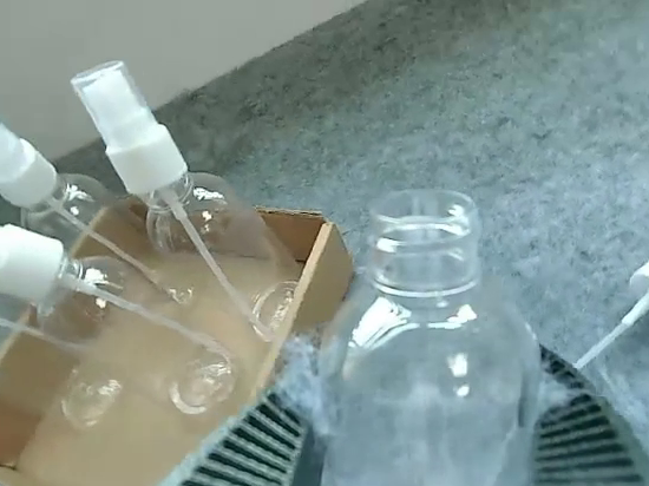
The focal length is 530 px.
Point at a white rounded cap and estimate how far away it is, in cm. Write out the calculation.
Location: (27, 258)
Edges: (12, 296), (31, 232)
Size in the image = √((31 − 12)² + (296 − 232)²) = 67 px
Real size ≈ 2.2 cm
Distance from the camera = focal length × real size ÷ size in the image = 530 × 2.2 ÷ 67 = 17.4 cm
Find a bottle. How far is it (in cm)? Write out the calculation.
Location: (197, 217)
Edges: (148, 230), (209, 175)
Size in the image = √((209 − 148)² + (230 − 175)²) = 82 px
Real size ≈ 3.3 cm
Distance from the camera = focal length × real size ÷ size in the image = 530 × 3.3 ÷ 82 = 21.3 cm
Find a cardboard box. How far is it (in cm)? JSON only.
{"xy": [64, 468], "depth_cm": 26.2}
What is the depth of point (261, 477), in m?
0.092
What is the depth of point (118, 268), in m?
0.208
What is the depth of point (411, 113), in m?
0.330
